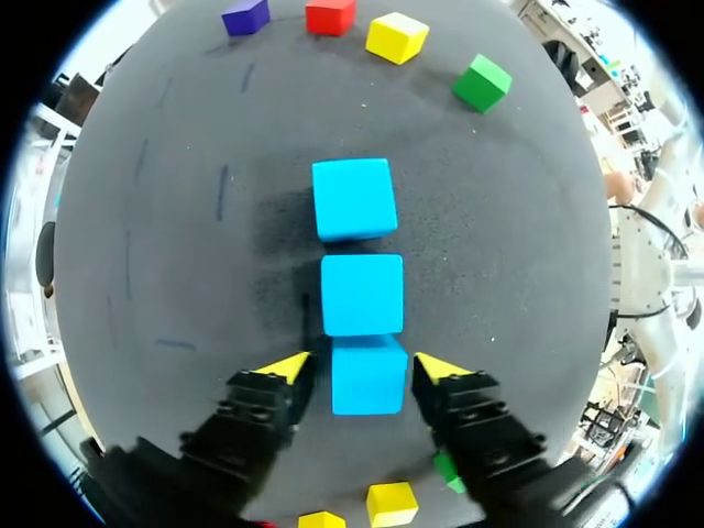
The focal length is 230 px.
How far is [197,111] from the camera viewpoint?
9.9 cm

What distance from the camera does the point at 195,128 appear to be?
100 mm

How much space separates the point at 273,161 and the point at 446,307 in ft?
0.403

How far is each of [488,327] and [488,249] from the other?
48 mm

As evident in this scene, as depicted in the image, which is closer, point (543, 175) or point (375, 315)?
point (375, 315)

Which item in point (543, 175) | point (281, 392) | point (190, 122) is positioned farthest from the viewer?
point (543, 175)

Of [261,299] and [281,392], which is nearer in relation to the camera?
[281,392]

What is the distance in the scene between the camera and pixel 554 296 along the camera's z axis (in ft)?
0.435

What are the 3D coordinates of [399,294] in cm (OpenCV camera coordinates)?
(1.4, 1.0, 8.6)

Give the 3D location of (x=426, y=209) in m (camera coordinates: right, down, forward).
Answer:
(0.034, -0.032, 0.118)

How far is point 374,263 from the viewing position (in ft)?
0.278

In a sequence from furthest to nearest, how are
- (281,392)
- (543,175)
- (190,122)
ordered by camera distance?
(543,175), (190,122), (281,392)

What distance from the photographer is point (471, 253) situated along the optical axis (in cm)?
12.2

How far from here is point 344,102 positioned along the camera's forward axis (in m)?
0.112

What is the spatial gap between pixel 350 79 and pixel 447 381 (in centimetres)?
17.2

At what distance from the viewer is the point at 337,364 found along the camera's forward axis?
85 millimetres

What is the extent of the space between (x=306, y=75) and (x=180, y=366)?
0.663 feet

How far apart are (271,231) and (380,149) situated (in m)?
0.073

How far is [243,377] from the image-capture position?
7.3 cm

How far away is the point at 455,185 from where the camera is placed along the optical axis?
120 millimetres

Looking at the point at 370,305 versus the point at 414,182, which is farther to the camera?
the point at 414,182

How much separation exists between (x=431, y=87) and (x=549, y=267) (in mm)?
156

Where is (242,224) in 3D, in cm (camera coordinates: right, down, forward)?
(-6.2, -2.2, 10.6)
